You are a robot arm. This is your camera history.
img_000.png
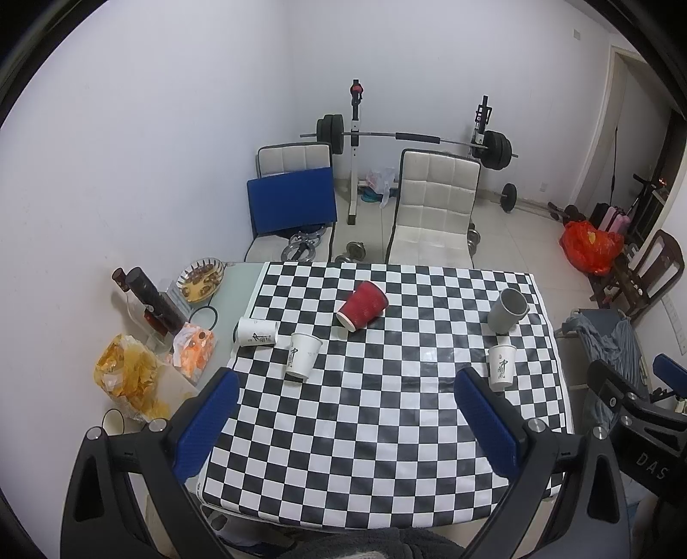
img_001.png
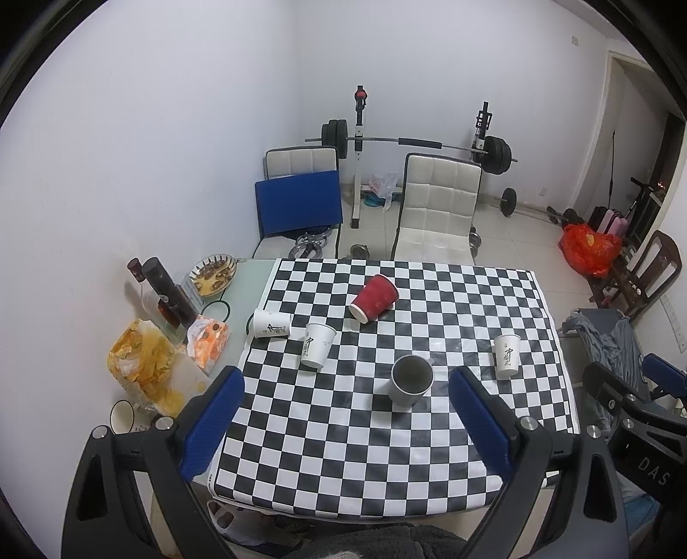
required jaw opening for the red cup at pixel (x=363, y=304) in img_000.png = 83 mm.
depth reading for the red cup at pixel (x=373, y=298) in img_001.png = 643 mm.
